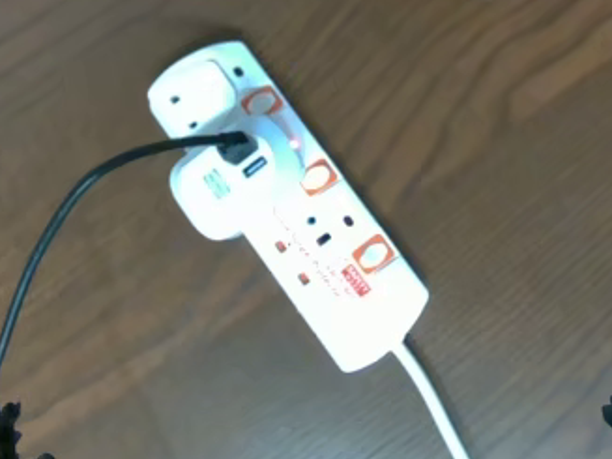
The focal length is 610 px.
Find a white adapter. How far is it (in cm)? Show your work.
Location: (270, 193)
Opposite edges: (169, 67), (384, 353)
Span in pixels = √((384 − 169)² + (353 − 67)²) = 358 px
Real span ≈ 20.8 cm
Depth = focal length × real span / span in pixels = 610 × 20.8 / 358 = 35.4 cm
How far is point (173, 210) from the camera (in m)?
0.38
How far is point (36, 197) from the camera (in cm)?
39.5
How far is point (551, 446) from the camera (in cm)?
34.8
